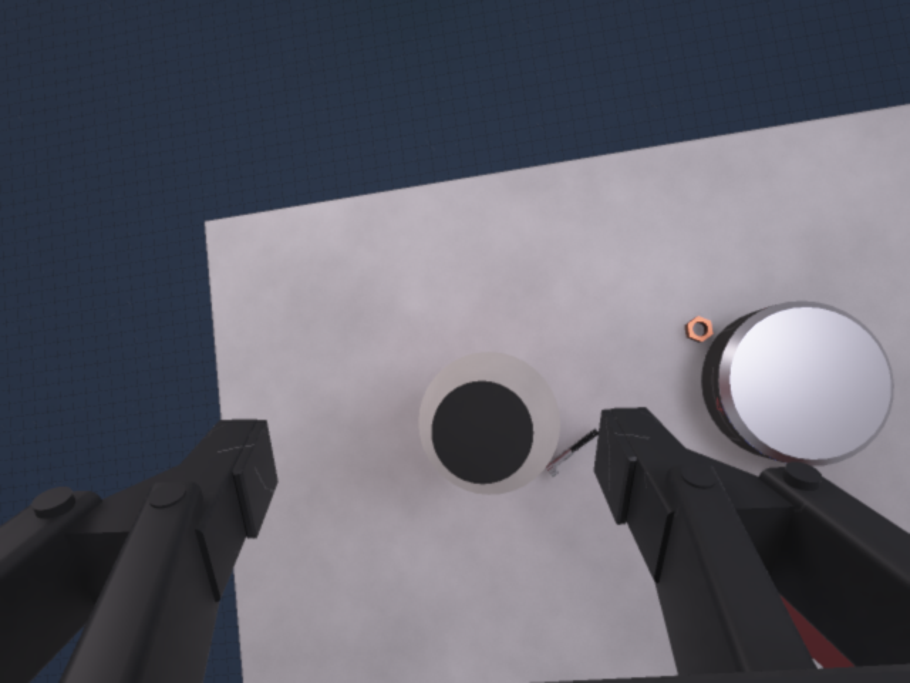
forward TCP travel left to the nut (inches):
7.8
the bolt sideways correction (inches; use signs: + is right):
+3.0
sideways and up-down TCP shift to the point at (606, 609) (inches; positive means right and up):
+3.7, -8.2
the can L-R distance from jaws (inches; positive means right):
+7.3
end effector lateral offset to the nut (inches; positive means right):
+6.2
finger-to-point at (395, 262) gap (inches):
9.9
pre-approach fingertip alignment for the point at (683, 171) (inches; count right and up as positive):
+6.0, +0.5
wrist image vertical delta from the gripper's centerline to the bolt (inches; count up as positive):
-5.1
